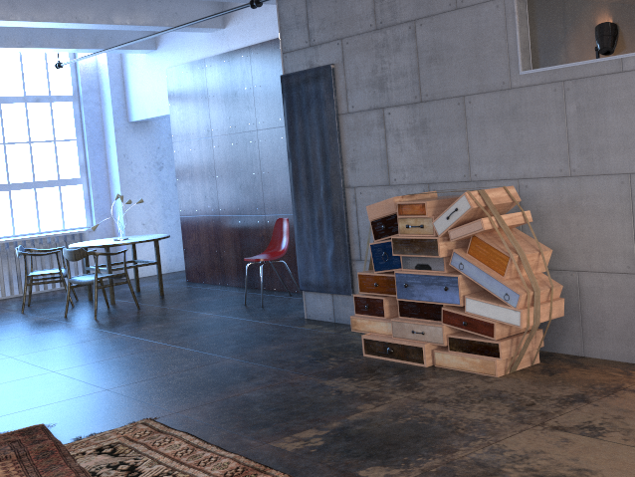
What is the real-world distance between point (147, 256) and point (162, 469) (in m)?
9.95

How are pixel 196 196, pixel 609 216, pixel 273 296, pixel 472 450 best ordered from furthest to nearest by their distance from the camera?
pixel 196 196 → pixel 273 296 → pixel 609 216 → pixel 472 450

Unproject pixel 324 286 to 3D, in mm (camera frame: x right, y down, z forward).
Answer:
(80, 472, 8799)

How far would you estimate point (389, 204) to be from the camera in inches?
269

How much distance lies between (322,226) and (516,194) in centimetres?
275

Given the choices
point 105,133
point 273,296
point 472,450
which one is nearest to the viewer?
point 472,450

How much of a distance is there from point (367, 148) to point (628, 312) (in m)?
2.98

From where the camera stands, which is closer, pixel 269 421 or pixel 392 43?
pixel 269 421

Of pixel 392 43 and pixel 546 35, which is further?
pixel 392 43

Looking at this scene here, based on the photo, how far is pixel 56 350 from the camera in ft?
29.1

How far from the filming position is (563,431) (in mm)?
4804

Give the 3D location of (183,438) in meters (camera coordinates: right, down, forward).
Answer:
(-0.78, 1.18, 5.37)

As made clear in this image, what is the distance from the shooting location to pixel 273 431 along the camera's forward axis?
213 inches

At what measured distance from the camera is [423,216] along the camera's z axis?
21.2 ft

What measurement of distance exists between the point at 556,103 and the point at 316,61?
9.66ft

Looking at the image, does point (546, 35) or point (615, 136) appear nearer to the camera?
point (615, 136)

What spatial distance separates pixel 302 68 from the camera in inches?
343

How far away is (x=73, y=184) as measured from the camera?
14.4 m

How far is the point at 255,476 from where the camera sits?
4587 mm

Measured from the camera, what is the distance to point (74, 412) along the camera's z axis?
6.39 m

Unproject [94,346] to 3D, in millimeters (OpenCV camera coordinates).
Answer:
(-2165, 1043, 8876)

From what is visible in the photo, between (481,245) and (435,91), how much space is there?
1.71 m

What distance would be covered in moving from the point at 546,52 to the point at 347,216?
107 inches
